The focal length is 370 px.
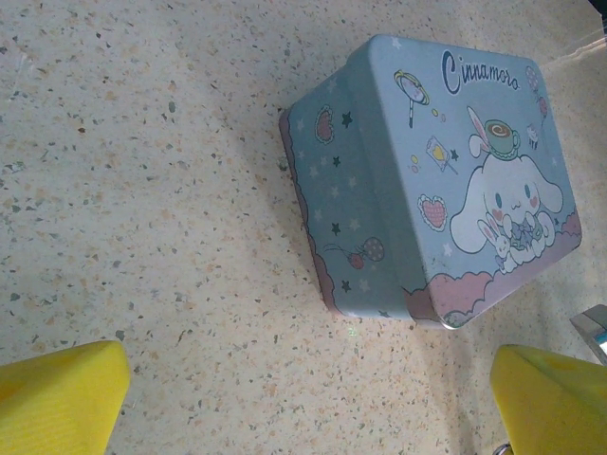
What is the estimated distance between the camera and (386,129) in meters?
0.15

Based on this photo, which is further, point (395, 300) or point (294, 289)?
point (294, 289)

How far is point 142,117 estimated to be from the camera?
0.549 ft

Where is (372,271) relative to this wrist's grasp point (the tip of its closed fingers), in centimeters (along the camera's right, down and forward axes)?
(3.1, -1.3, 8.1)

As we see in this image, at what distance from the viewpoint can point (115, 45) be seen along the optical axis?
0.543ft

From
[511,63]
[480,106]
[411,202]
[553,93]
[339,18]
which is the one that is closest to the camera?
[411,202]

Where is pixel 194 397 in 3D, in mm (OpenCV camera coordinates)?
(-48, 75, 161)

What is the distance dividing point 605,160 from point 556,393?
24.52 inches

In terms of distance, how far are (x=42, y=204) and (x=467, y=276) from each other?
17.7 centimetres

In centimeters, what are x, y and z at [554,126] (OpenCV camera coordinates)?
(17.0, -6.8, 24.7)

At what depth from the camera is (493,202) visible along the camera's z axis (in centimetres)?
18.6

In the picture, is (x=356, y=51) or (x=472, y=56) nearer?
(x=356, y=51)

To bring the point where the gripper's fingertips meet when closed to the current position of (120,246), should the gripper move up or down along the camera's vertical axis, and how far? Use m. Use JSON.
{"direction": "up", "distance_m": 0.026}

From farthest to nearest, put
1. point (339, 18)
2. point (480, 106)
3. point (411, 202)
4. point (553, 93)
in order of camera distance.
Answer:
1. point (553, 93)
2. point (339, 18)
3. point (480, 106)
4. point (411, 202)

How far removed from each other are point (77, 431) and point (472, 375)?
0.900 feet

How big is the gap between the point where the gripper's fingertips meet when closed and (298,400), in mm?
111

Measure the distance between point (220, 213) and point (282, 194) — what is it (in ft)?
0.13

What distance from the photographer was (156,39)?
0.580ft

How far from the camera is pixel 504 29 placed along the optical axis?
406 mm

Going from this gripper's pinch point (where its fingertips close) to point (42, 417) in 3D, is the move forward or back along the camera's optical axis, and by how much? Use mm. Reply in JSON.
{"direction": "back", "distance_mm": 27}

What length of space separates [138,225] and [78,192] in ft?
0.09

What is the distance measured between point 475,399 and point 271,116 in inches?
9.81

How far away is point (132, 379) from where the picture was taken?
148 millimetres

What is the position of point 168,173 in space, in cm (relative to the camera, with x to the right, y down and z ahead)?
(-6.2, -2.5, 17.0)

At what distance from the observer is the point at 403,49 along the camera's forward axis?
0.16 meters

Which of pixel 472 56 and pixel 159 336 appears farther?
pixel 472 56

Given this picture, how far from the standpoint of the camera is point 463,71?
188 mm
